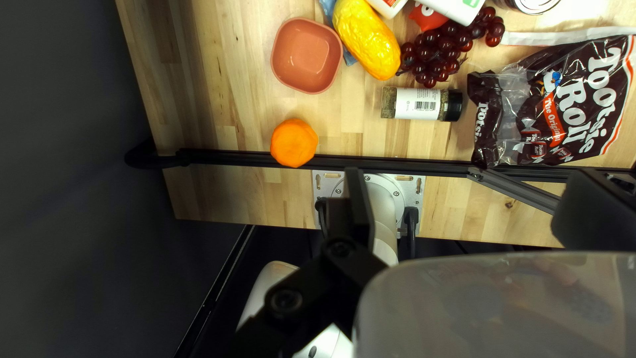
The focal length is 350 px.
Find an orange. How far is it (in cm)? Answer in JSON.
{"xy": [294, 137], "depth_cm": 51.6}
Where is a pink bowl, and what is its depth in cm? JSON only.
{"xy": [308, 45], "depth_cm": 49.0}
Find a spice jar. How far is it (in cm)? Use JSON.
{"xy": [409, 103], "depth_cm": 47.4}
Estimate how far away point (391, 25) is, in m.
0.470
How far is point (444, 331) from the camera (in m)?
0.064
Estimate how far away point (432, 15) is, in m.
0.422
